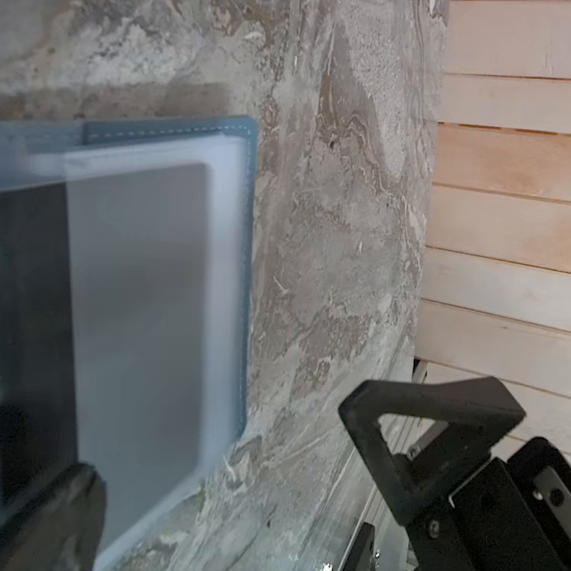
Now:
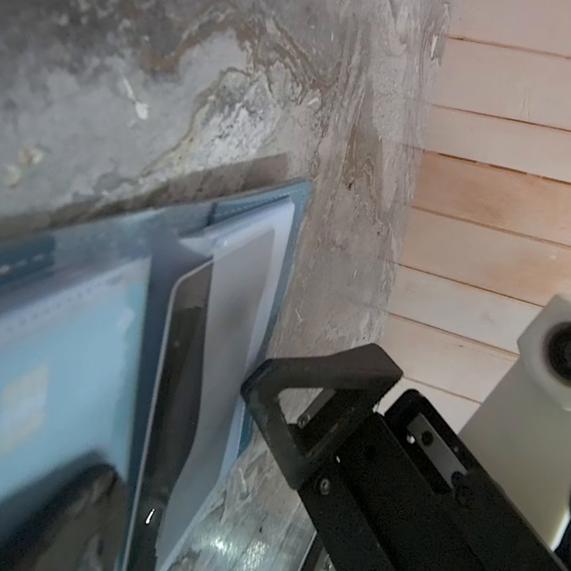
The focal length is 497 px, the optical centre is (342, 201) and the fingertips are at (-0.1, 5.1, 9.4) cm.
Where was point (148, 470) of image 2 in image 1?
[15, 426]
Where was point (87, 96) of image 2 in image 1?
out of view
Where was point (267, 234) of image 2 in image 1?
[186, 170]
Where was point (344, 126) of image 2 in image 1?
[310, 73]
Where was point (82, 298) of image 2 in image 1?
out of view
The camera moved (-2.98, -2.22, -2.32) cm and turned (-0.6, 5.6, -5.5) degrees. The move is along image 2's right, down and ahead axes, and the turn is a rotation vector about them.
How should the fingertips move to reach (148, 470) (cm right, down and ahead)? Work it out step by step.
In image 1: (15, 426)
Lens distortion: small
Without the rotation = (15, 426) rotated by (0.6, -5.6, 5.5) degrees = (-80, 400)
Disparity in x = -80 − 148 = -228 px
Pixels from centre = -80 − 342 = -422 px
Depth = (focal length × move right − pixels from centre × move ahead) ÷ disparity = (497 × (-2.98) − (-422) × (-2.32)) ÷ (-228) = (-1481.06 − 979.04) ÷ (-228) = -2460.1 ÷ (-228) = 10.8 cm
Right of the camera ≈ -4.2 cm
Down from the camera ≈ 5.5 cm
Offset = (right, down, depth) − fingertips = (-4.2, 5.5, 10.8) − (-0.1, 5.1, 9.4) = (-4.1, 0.4, 1.4) cm
Between the fingers? maybe
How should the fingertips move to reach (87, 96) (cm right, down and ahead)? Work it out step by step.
In image 1: out of view, so can't triangulate
Depth ≈ 8.6 cm
Right of the camera = (x − centre x) × depth ÷ focal length = (87 − 342) × 8.6 ÷ 497 = -4.4 cm
Down from the camera = (y − centre y) × depth ÷ focal length = (96 − 201) × 8.6 ÷ 497 = -1.8 cm
Offset = (right, down, depth) − fingertips = (-4.4, -1.8, 8.6) − (-0.1, 5.1, 9.4) = (-4.3, -6.9, -0.8) cm
Between the fingers? no
